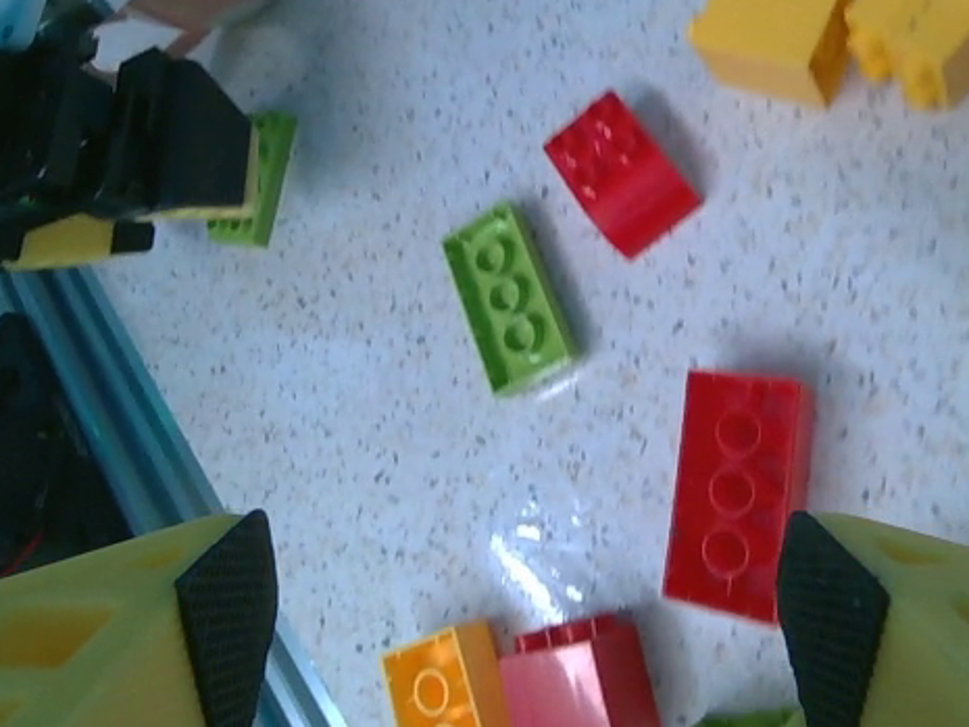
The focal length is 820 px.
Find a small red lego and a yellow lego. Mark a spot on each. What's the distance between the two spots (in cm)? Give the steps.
Small red lego: pixel (574, 680), depth ≈ 22.1 cm
Yellow lego: pixel (772, 36), depth ≈ 23.7 cm
Difference in the image plane ≈ 18.9 cm
Depth difference = 23.7 − 22.1 = 1.6 cm
Straight-line distance = √(difference in the image plane² + depth difference²) = √(18.9² + 1.6²) = 19.0 cm
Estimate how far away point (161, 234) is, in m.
0.416
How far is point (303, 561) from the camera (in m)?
0.318
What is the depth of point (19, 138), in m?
0.261
